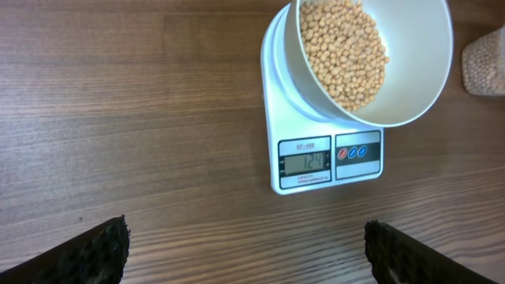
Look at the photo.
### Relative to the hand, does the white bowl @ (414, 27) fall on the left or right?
Right

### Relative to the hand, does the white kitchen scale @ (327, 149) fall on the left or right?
Right

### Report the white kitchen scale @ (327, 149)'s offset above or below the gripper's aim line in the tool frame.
Down by 6.4 cm

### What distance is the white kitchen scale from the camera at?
About 29.4 cm

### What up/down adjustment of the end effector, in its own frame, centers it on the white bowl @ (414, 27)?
Up by 6.4 cm

